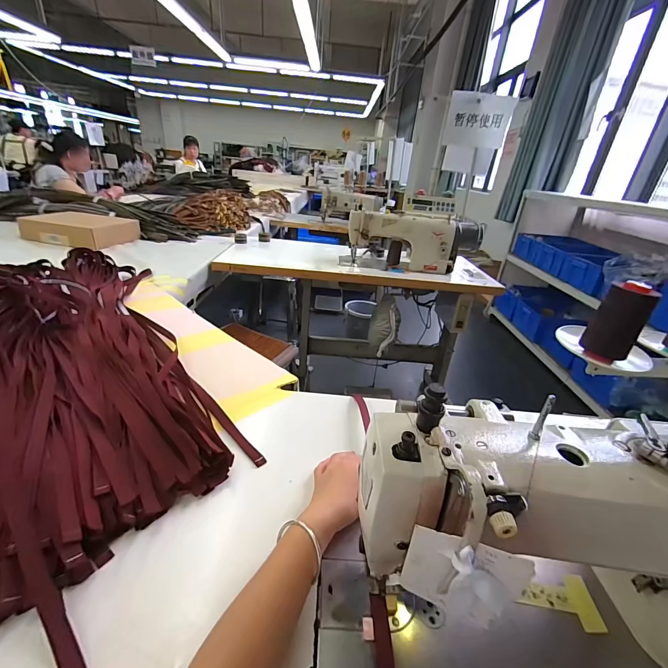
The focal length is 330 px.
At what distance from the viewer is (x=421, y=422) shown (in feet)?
0.850

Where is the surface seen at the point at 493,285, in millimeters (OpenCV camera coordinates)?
(652, -197, 1369)

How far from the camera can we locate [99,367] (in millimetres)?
590

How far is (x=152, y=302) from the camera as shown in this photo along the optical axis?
2.960ft

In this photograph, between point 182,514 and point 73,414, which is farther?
point 73,414

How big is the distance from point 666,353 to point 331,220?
2332 mm

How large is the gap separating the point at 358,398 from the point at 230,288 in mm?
2103

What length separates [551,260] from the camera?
216.8cm

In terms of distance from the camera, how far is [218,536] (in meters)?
0.393

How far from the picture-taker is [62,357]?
24.00 inches

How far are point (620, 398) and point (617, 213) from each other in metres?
1.239

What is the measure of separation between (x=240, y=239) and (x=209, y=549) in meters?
1.509

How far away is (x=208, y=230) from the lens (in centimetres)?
177.2

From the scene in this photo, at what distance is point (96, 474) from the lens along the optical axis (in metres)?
0.407

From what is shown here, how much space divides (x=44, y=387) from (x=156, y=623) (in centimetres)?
38.9

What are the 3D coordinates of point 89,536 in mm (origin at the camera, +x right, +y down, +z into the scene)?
(-258, 214, 353)

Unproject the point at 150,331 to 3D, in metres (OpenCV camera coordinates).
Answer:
(-0.416, -0.007, 0.755)

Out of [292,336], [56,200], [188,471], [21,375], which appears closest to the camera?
[188,471]

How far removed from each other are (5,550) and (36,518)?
3.1 cm

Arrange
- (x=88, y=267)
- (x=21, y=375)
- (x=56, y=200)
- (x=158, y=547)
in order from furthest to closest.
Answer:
(x=56, y=200)
(x=88, y=267)
(x=21, y=375)
(x=158, y=547)

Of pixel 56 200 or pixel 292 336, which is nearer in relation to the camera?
pixel 56 200

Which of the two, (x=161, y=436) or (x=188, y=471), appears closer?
(x=188, y=471)

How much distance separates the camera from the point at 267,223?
2.392 metres
